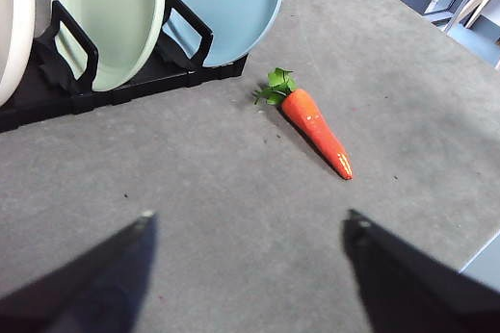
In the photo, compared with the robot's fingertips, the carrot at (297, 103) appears higher.
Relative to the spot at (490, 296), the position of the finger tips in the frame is higher.
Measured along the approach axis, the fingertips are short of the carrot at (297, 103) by 0.433 m.
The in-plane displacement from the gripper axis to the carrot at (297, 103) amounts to 0.059 m to the right and 0.086 m down.
